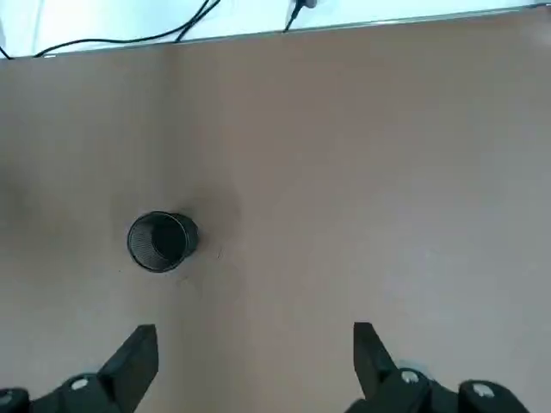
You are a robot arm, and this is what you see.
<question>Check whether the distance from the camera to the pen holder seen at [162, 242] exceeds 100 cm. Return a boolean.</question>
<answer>false</answer>
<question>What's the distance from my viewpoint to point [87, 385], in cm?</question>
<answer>9.6 cm</answer>
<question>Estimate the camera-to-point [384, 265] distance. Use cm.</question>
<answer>57.9 cm</answer>
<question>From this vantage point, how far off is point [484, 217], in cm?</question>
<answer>57.8 cm</answer>
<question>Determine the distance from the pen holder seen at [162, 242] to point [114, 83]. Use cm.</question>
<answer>29.3 cm</answer>
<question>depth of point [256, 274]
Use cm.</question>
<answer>57.8 cm</answer>
